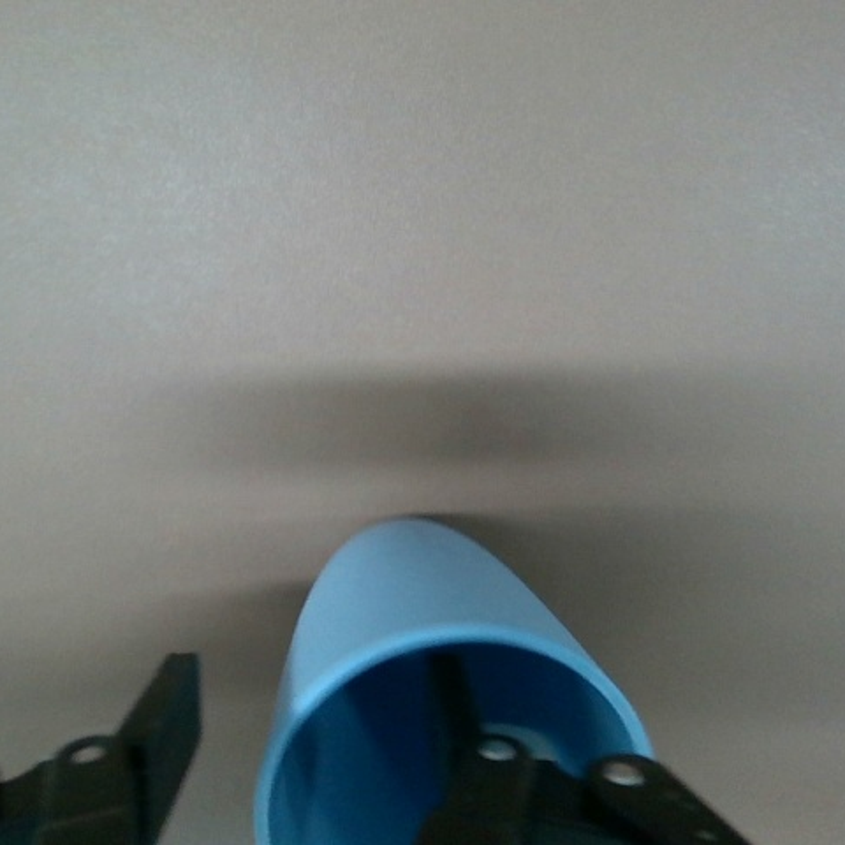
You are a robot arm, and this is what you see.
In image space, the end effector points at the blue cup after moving down.
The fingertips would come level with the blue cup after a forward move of 0.02 m.
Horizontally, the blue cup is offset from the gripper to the right.
